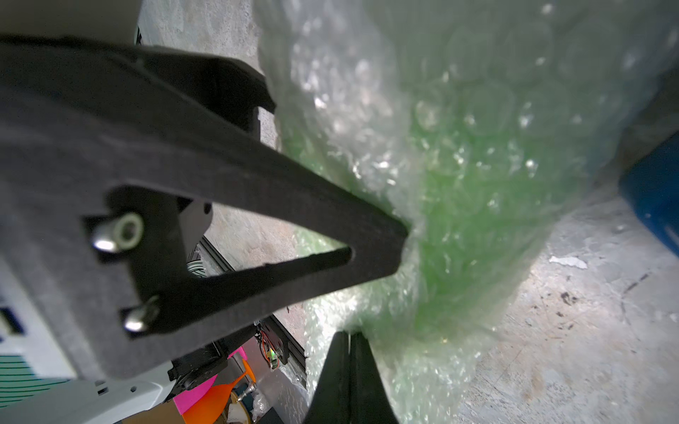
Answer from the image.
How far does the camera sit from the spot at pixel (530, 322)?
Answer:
Roughly 11.7 cm.
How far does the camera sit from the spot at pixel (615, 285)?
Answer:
Roughly 9.2 cm.
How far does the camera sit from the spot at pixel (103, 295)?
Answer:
Roughly 4.6 cm.
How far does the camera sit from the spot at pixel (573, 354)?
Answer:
Roughly 10.9 cm.
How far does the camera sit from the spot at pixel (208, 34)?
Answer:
Roughly 23.7 cm.
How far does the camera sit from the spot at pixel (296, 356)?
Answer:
Roughly 36.5 cm.
